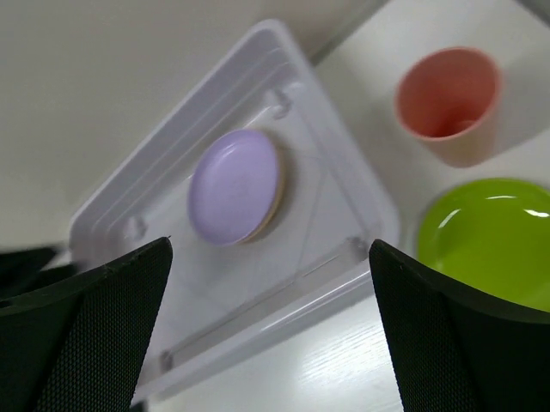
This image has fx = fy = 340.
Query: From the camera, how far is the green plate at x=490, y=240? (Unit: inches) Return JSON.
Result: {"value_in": 13.9}
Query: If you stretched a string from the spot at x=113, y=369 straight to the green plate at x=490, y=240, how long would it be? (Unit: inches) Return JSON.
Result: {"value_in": 14.5}
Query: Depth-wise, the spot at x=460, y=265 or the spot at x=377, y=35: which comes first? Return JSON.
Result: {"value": "spot at x=460, y=265"}
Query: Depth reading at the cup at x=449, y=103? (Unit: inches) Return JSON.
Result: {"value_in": 13.9}
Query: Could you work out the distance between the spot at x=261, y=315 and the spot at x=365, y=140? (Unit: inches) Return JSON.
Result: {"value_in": 11.6}
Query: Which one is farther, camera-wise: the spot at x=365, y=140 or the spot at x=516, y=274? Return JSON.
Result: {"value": "spot at x=365, y=140"}
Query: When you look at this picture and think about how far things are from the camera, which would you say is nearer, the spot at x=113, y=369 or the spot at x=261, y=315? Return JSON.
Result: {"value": "spot at x=113, y=369"}
